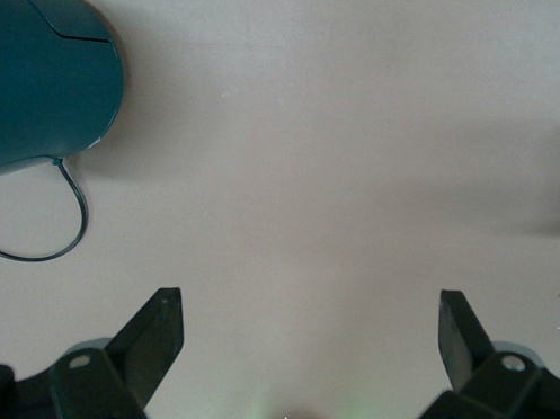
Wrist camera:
L/R offset to the large dark teal cylinder - Left 31 centimetres.
EE vertical move in image to aim at the large dark teal cylinder - Up.
fingertips to the large dark teal cylinder along approach axis - 30 centimetres.
